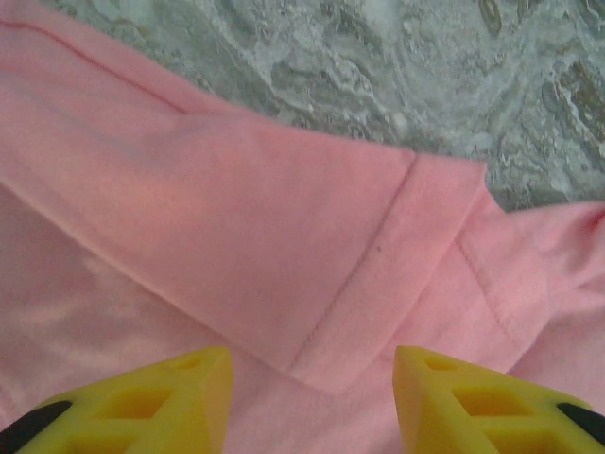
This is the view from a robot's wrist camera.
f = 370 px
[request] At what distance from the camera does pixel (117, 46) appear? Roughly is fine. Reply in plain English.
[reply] Pixel (117, 46) is at a depth of 116 millimetres.
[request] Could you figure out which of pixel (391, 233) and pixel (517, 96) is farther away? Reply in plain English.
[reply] Given pixel (391, 233) and pixel (517, 96), the farther one from the lens is pixel (517, 96).
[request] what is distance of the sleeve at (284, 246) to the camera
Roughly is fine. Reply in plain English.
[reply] The scene depth at the sleeve at (284, 246) is 128 millimetres.
